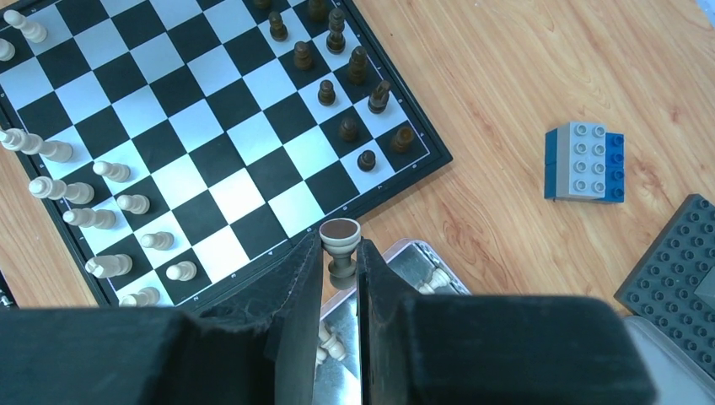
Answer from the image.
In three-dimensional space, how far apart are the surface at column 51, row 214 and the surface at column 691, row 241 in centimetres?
Just about 56.5 centimetres.

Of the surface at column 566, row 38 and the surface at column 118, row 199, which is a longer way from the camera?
The surface at column 566, row 38 is further.

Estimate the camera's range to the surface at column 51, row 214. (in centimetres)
Maybe 29.6 centimetres.

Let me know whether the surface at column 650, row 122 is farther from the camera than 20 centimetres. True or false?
True.

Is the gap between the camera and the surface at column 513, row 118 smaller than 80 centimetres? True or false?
True.

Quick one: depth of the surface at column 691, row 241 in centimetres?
About 33.2 centimetres.

